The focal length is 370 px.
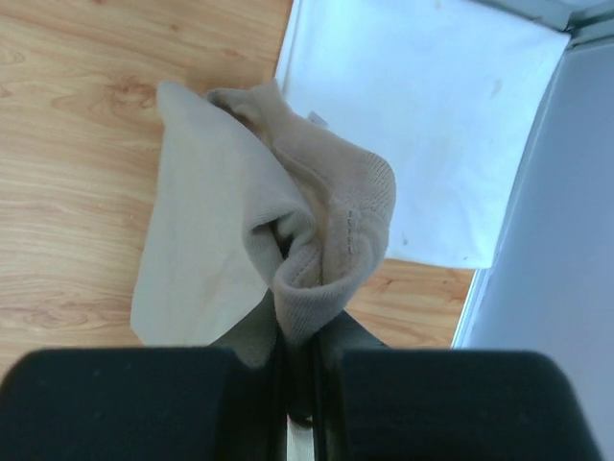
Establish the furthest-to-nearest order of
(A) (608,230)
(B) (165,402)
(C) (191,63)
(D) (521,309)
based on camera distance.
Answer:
(D) (521,309) → (A) (608,230) → (C) (191,63) → (B) (165,402)

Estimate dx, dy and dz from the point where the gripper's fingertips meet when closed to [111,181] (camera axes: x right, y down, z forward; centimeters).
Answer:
(-15.1, -5.8, 14.6)

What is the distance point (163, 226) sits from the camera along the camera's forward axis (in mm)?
282

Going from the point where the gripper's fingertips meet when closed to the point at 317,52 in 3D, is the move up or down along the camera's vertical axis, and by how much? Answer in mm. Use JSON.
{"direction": "up", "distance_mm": 163}

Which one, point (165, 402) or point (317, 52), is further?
point (317, 52)

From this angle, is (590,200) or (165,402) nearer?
(165,402)

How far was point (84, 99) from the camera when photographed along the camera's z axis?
27.6 cm

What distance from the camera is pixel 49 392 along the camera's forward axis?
0.03 m

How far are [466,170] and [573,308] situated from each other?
0.17 meters

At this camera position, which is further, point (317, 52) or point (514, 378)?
point (317, 52)

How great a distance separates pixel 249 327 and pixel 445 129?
313 mm

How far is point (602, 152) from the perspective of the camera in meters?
0.36

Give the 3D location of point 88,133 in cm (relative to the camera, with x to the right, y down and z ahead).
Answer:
(-16.4, -7.3, 28.2)

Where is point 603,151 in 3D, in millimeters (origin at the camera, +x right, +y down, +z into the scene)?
(293, -75, 357)

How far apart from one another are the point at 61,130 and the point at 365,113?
241 mm

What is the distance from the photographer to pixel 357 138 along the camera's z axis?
1.060 feet

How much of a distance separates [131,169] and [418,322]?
32.5 cm

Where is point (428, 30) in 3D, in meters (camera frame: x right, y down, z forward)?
(0.108, -0.170, 0.316)

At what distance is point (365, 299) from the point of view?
0.38 metres

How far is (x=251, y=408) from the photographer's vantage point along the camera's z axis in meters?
0.05

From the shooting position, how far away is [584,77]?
15.17 inches

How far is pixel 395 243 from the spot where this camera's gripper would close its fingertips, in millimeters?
222

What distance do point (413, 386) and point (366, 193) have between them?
0.291ft

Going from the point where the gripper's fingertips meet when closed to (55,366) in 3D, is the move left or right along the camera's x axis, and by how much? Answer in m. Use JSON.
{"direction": "left", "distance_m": 0.021}

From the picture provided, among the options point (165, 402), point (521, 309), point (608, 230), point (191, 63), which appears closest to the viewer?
point (165, 402)

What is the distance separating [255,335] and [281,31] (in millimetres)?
284

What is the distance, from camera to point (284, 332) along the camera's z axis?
3.38 inches
